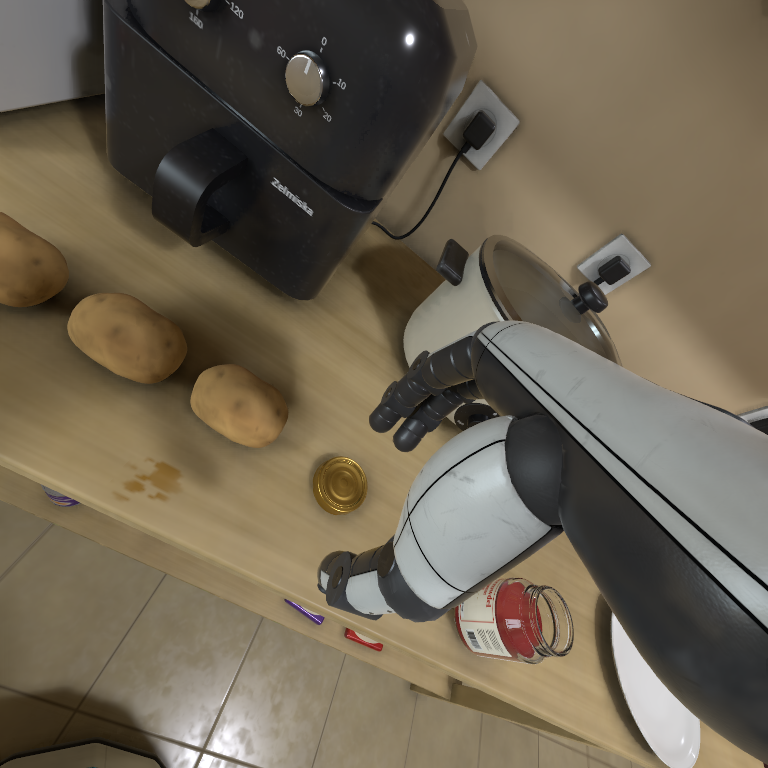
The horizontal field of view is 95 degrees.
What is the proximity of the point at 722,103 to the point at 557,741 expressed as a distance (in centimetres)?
201.1

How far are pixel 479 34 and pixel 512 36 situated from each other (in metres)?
0.04

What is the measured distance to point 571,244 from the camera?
62.9 centimetres

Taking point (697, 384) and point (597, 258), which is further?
point (697, 384)

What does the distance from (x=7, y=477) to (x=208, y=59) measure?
2.966ft

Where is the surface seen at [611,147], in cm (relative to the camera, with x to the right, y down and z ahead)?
(34.1, -35.5, 52.0)

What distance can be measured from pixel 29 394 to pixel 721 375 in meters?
1.08

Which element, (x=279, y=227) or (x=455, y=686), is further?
(x=455, y=686)

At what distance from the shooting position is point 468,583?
109 mm

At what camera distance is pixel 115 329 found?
281 millimetres

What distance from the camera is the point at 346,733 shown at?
1.01 m

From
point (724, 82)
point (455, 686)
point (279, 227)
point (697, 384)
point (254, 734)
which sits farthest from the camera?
point (455, 686)

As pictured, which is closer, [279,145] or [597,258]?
[279,145]

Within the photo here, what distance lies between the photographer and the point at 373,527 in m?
0.38

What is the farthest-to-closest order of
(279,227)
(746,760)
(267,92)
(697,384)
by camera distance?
(697,384) → (746,760) → (279,227) → (267,92)

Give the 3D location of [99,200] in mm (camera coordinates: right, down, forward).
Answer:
(-308, -198, 375)

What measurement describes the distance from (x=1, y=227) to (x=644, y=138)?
74.9 centimetres

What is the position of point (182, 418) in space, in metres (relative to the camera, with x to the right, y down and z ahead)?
(-0.188, 0.032, 0.323)

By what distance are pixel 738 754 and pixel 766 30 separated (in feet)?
3.34

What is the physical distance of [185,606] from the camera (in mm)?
937

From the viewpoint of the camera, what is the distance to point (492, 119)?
0.53 meters

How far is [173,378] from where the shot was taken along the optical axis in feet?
1.10

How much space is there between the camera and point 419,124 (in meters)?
0.30
